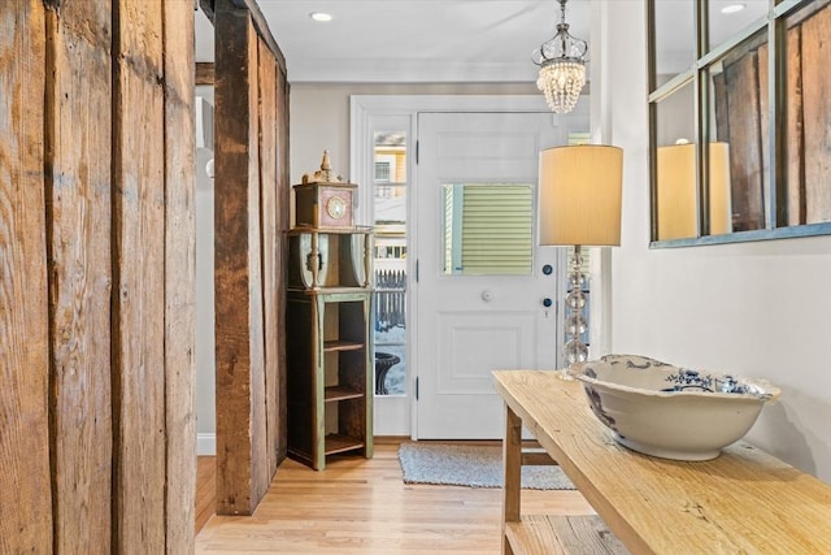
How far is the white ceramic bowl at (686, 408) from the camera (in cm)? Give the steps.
Edge pixels: (571, 373), (760, 415)
Physical span ≈ 32.5 cm
Apparent span = sqrt((760 - 571)^2 + (415 - 373)^2) = 194 px
Focal length ≈ 570 px
Depth = focal length * physical span / apparent span = 570 * 32.5 / 194 = 95.5 cm
